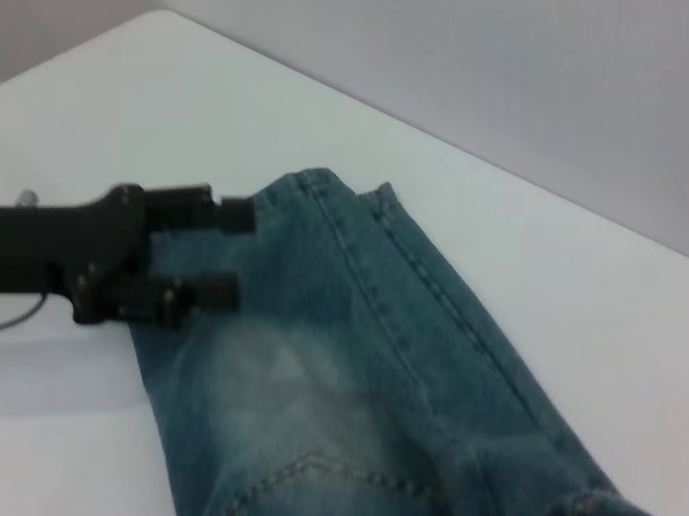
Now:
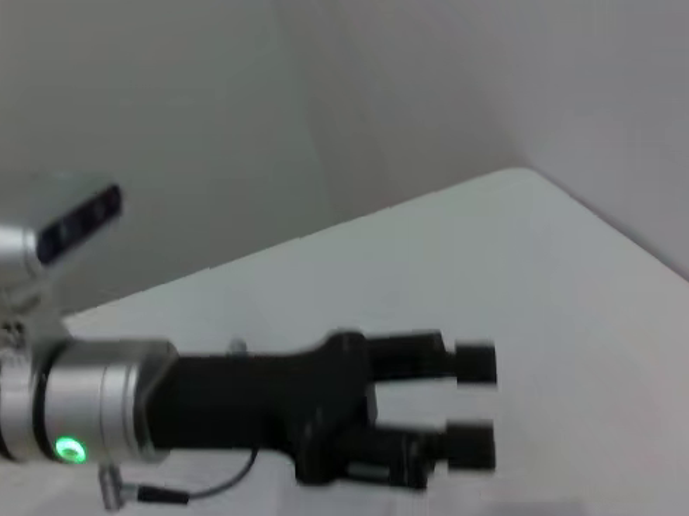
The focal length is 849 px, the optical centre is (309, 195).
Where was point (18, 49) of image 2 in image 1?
out of view
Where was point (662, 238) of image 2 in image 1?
[262, 41]
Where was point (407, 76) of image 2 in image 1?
out of view
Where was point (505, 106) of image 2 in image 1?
out of view
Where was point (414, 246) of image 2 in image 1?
[74, 89]
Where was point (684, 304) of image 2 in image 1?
[280, 85]
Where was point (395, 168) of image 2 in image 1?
[64, 48]
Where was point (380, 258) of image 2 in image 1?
[46, 103]
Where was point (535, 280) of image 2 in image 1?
[173, 92]
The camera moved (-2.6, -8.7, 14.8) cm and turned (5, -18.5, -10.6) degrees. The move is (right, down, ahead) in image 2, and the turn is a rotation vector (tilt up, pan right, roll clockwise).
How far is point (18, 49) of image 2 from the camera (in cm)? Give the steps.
In image 1: out of view, so can't triangulate
Depth ≈ 121.7 cm
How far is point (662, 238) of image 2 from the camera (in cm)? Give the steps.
In image 1: (262, 41)
Lens distortion: small
Without the rotation = (262, 41) rotated by (-5, 18.5, 10.6) degrees = (563, 132)
Disparity in y = 132 - 238 = -106 px
Pixels from centre = 132 - 195 = -63 px
Depth = (focal length * move down - pixels from centre * move ahead) / disparity = (849 * (-8.7) - (-63) * 14.8) / (-106) = (-7386.3 - (-932.4)) / (-106) = -6453.9 / (-106) = 60.9 cm
